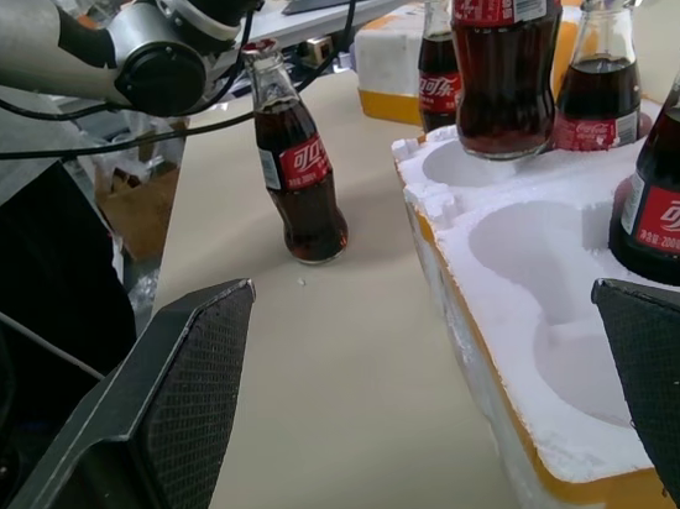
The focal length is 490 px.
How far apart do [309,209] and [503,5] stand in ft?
0.679

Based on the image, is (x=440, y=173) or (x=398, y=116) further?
(x=398, y=116)

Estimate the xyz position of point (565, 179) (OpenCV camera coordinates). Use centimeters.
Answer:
(13.0, -4.3, 27.9)

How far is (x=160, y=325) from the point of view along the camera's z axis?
7.4 cm

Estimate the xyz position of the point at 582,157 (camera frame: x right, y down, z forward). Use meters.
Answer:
(0.145, -0.058, 0.288)

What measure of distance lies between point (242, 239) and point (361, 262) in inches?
5.30

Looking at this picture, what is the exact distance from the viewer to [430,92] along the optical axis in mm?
430

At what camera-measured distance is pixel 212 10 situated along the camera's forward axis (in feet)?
1.167

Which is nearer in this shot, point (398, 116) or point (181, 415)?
point (181, 415)

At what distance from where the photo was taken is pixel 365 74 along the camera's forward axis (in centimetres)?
59.5

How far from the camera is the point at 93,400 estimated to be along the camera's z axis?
61 millimetres

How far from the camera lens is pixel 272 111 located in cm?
34.8

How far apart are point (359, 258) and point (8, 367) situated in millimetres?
282

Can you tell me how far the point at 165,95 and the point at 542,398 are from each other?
335 mm

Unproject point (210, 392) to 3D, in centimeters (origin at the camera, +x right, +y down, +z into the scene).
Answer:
(-2.0, 2.1, 7.5)

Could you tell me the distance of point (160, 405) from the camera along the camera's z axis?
2.37 inches

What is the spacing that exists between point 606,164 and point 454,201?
0.094 m

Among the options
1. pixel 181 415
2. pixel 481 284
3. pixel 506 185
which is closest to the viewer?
pixel 181 415

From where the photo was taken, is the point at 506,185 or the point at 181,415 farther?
the point at 506,185

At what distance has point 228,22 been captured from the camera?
0.369 meters

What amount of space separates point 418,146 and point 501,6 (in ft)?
0.397

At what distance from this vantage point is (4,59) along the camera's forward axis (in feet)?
1.074

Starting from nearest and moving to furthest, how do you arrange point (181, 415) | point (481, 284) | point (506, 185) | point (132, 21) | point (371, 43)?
point (181, 415), point (481, 284), point (506, 185), point (132, 21), point (371, 43)
